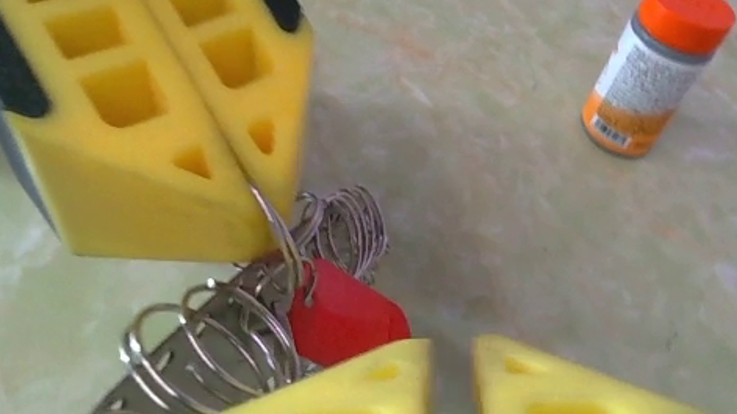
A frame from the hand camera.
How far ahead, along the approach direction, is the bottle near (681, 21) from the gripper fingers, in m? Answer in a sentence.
Counting only the direction the gripper points, the bottle near (681, 21) is ahead of the jaw tips by 0.25 m.

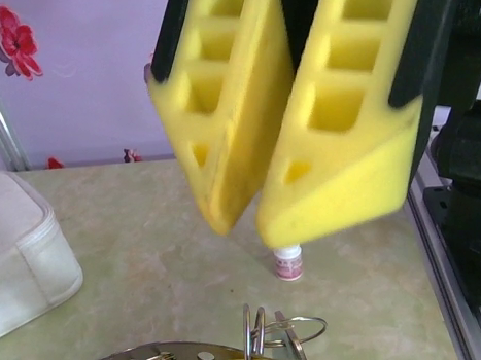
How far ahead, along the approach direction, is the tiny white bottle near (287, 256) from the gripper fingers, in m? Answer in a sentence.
Counting only the direction the gripper points, the tiny white bottle near (287, 256) is ahead of the jaw tips by 0.27 m.

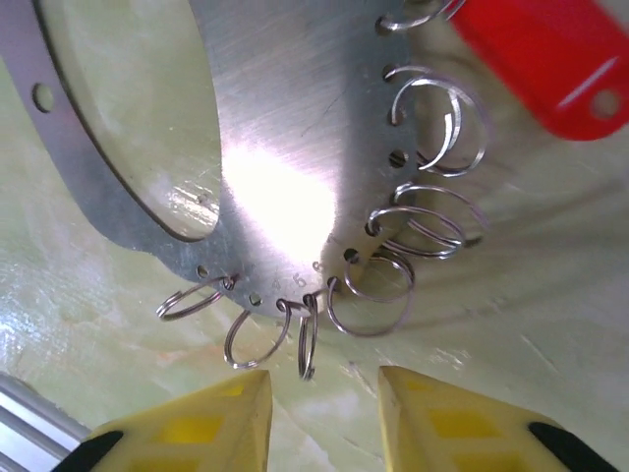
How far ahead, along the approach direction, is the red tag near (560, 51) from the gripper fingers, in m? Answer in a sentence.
Counting only the direction the gripper points, the red tag near (560, 51) is ahead of the jaw tips by 0.02 m.

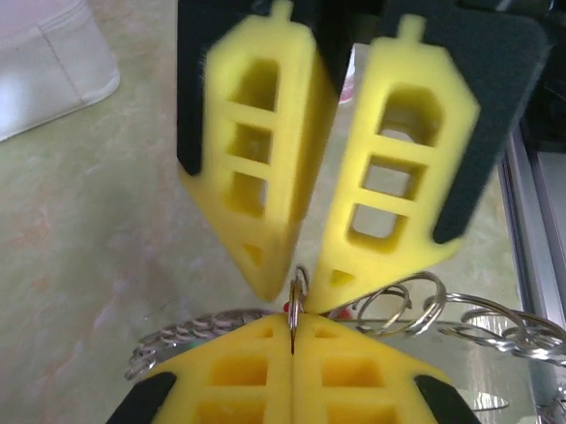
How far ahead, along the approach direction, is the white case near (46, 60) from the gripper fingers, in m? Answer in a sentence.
Counting only the direction the gripper points, the white case near (46, 60) is ahead of the jaw tips by 0.28 m.

